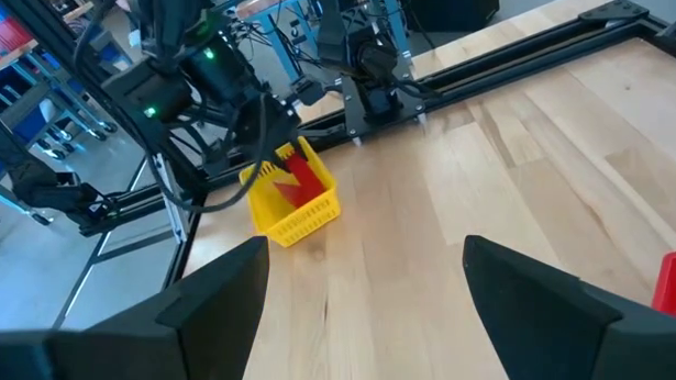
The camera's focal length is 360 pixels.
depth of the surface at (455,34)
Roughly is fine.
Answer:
I'd estimate 2.35 meters.
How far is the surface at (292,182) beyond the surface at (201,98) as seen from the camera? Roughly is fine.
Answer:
Close to 0.12 meters.
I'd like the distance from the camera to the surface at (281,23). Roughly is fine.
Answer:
Estimated at 2.13 meters.
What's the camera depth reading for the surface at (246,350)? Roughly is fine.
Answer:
Maybe 0.08 meters.
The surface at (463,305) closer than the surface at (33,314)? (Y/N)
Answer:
Y
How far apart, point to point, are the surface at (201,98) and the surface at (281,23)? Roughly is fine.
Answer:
They're about 1.96 meters apart.
